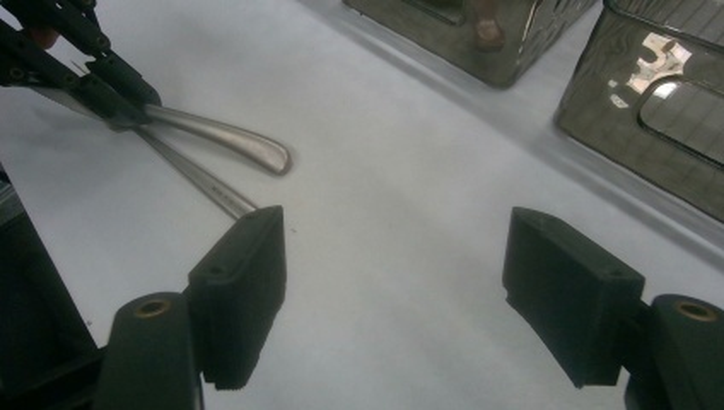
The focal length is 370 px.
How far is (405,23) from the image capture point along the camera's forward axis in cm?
24.5

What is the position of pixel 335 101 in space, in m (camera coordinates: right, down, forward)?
(-0.017, -0.068, 0.244)

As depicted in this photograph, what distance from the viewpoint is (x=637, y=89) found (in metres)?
0.159

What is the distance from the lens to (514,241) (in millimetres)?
94

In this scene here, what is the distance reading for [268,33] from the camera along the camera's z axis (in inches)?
11.10

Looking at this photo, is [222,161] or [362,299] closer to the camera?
[362,299]

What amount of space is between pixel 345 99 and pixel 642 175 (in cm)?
17.2

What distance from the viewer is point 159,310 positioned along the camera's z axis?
0.209ft

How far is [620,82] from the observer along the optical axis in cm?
16.3

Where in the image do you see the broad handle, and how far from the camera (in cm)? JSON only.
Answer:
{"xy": [231, 142], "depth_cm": 23.8}

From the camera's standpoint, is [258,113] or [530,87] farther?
[258,113]

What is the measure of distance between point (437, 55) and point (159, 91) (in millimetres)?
201

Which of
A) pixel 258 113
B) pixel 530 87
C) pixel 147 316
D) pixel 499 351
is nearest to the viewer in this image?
pixel 147 316

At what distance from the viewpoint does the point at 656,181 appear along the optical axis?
0.607 ft

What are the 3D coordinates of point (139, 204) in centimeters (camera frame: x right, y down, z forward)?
(-13.9, -0.1, 23.0)

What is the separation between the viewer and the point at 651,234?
0.588 ft

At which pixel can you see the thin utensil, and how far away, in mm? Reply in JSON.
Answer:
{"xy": [200, 180], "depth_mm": 232}

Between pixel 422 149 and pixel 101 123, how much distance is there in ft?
0.751

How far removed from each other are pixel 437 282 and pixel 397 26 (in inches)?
6.91
